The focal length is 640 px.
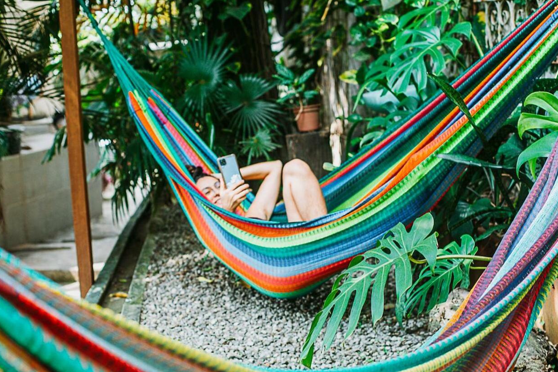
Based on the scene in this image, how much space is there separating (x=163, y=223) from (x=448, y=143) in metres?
2.75

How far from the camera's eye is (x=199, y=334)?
2.36 m

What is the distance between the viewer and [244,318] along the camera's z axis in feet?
8.17

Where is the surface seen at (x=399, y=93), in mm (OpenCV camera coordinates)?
(533, -406, 2809)

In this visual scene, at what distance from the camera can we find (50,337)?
72 centimetres

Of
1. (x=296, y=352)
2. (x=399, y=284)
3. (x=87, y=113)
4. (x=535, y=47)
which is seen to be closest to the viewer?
(x=399, y=284)

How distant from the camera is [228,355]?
7.06 ft

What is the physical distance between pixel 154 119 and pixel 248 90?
1171mm

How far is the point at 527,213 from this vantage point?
4.44 feet

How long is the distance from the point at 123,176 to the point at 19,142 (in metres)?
2.01

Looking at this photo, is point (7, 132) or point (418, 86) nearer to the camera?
point (418, 86)

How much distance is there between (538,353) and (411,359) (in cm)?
81

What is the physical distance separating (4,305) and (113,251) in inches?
122

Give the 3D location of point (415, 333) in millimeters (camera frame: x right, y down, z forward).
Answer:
(475, 512, 2200)

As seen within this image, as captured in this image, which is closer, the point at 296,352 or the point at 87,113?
the point at 296,352

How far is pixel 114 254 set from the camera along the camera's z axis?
3.62 metres

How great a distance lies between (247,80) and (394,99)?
95 centimetres

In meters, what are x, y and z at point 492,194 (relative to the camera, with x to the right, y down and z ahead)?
(0.98, 0.04, 2.90)

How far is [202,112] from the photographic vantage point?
3.76m

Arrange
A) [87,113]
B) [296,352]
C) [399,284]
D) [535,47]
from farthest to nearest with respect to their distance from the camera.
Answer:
[87,113] > [296,352] > [535,47] > [399,284]

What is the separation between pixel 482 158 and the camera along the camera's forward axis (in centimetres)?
222

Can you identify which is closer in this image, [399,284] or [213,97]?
[399,284]

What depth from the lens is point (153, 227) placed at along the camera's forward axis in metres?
4.15
